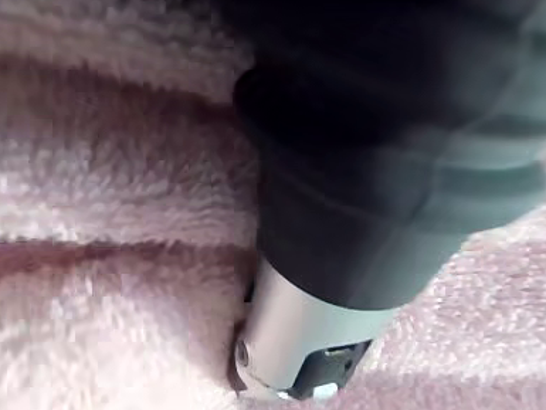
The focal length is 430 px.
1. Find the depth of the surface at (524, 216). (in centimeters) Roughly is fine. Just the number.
8
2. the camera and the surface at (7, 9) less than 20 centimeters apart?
yes
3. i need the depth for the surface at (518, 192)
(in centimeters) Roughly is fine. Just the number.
7
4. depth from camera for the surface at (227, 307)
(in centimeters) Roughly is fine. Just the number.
9
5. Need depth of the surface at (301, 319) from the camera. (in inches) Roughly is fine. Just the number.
3
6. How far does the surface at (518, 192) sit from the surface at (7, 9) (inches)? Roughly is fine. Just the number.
4
